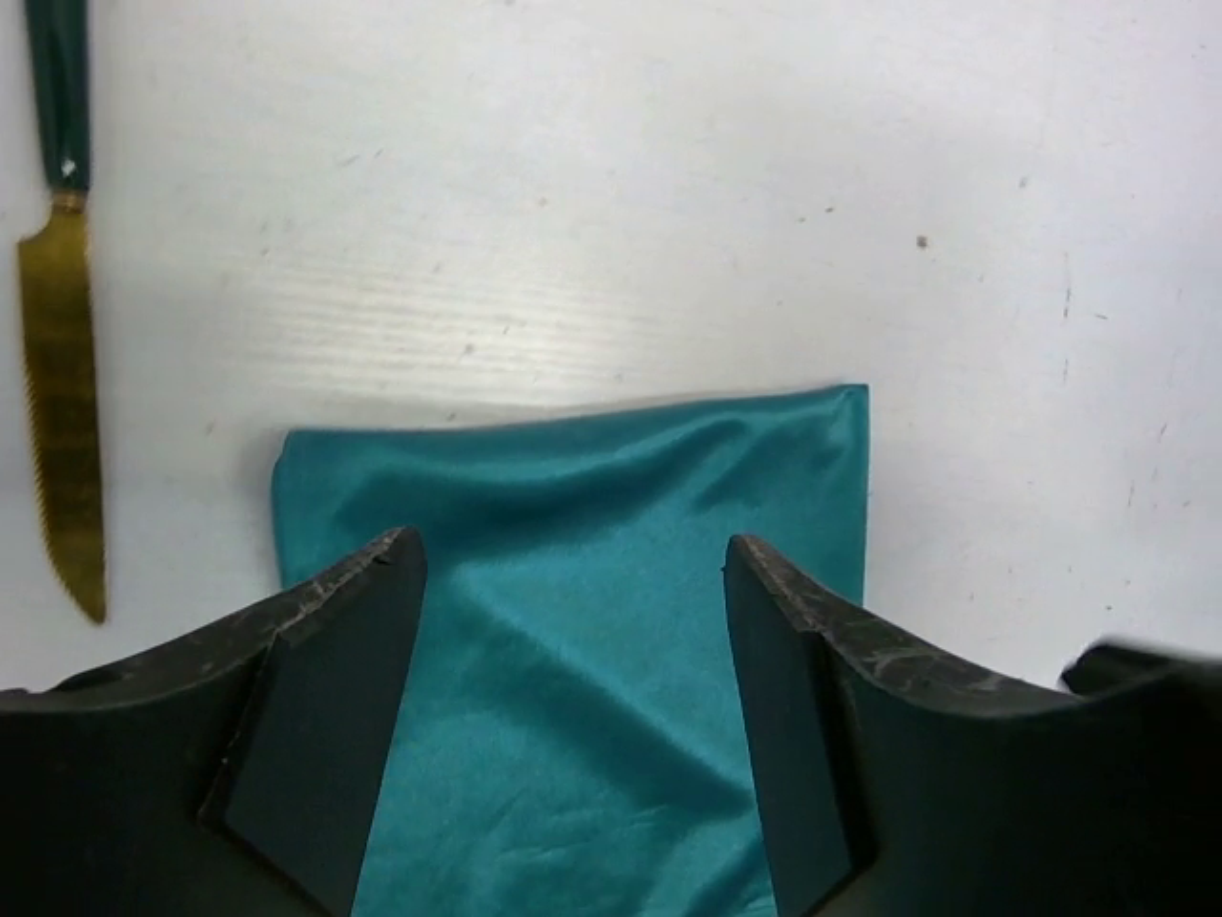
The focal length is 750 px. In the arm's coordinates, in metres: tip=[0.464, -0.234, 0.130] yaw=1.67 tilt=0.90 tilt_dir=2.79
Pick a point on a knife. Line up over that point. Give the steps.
Knife: at (52, 258)
Going straight down, the gripper lands at: (423, 486)
Offset right in the picture ≈ -0.096 m
Offset up in the picture ≈ 0.066 m
Picture right, in the arm's axes = (cos(yaw), sin(yaw)) = (cos(1.67), sin(1.67)) = (-0.099, 0.995)
Picture up, in the arm's axes = (-sin(yaw), cos(yaw)) = (-0.995, -0.099)
Move = offset right × picture right + offset up × picture up = -0.096 × (-0.099, 0.995) + 0.066 × (-0.995, -0.099) = (-0.056, -0.102) m
Goal = tip + move = (0.464, -0.234) + (-0.056, -0.102) = (0.408, -0.336) m
Length of the move = √((-0.056)² + (-0.102)²) = 0.116 m
Lined up already (within 0.02 m)? 0.116 ≥ 0.02, so no
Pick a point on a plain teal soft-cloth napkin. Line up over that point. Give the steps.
Plain teal soft-cloth napkin: at (569, 772)
Going straight down, the gripper lands at: (423, 486)
Offset right in the picture ≈ 0.055 m
Offset up in the picture ≈ -0.114 m
Picture right, in the arm's axes = (cos(yaw), sin(yaw)) = (cos(1.67), sin(1.67)) = (-0.099, 0.995)
Picture up, in the arm's axes = (-sin(yaw), cos(yaw)) = (-0.995, -0.099)
Move = offset right × picture right + offset up × picture up = 0.055 × (-0.099, 0.995) + (-0.114) × (-0.995, -0.099) = (0.108, 0.066) m
Goal = tip + move = (0.464, -0.234) + (0.108, 0.066) = (0.572, -0.168) m
Length of the move = √(0.108² + 0.066²) = 0.127 m
Lined up already (within 0.02 m)? 0.127 ≥ 0.02, so no
